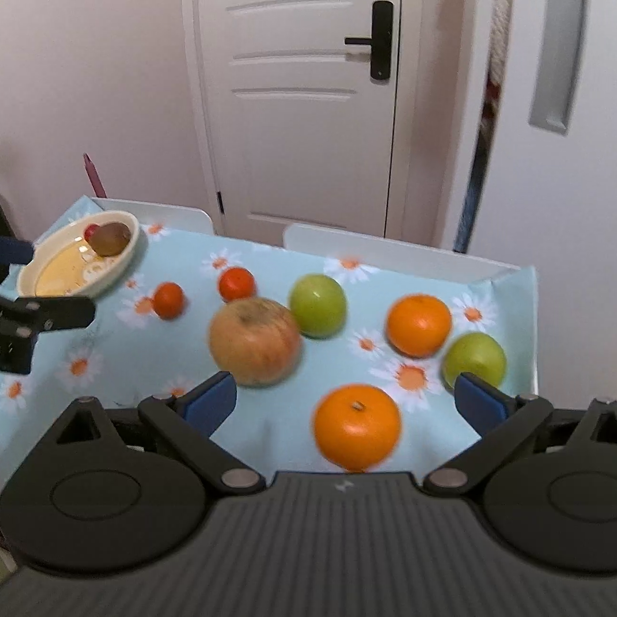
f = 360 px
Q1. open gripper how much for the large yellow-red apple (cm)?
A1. 7.1

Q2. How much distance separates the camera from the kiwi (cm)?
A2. 39.6

